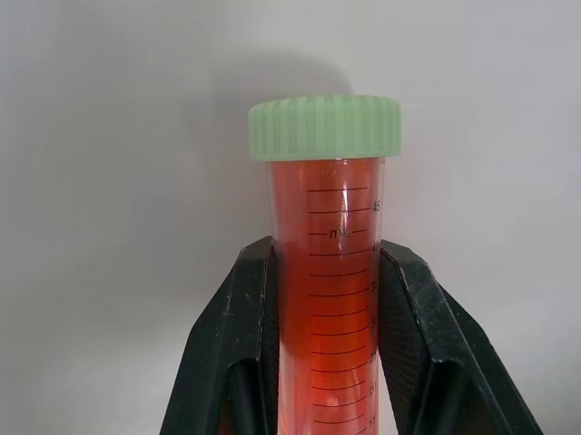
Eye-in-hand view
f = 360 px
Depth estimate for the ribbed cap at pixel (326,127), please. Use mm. 71 millimetres
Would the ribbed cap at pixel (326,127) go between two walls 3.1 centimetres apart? yes
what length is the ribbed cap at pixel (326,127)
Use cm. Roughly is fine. 3 centimetres
